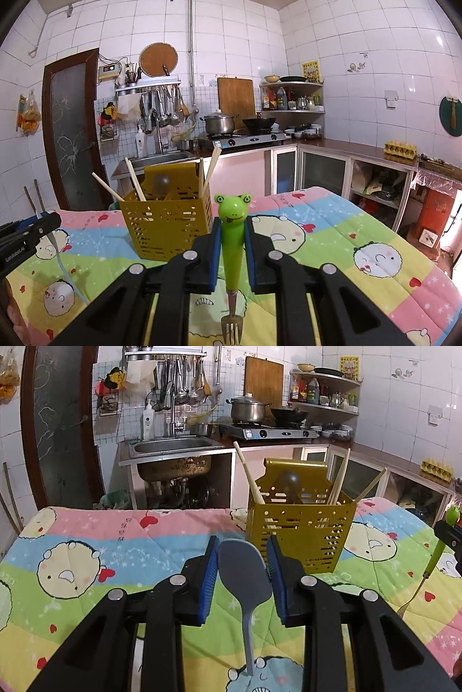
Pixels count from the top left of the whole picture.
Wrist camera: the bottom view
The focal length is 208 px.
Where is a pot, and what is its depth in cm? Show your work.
Location: (248, 412)
Edge pixels: (231, 409), (266, 408)
Span in pixels = sqrt((266 - 231)^2 + (409 - 408)^2) = 35 px
Actual span: about 24.2 cm
Distance = focal length * actual span / span in pixels = 208 * 24.2 / 35 = 143.8 cm
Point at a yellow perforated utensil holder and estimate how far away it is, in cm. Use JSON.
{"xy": [299, 536], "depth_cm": 27.8}
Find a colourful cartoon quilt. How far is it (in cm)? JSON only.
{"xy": [109, 546], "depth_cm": 32.2}
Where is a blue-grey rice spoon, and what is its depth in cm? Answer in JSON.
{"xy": [244, 579], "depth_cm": 10.8}
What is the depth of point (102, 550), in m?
0.308
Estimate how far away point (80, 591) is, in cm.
21.3
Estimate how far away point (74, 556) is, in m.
0.270
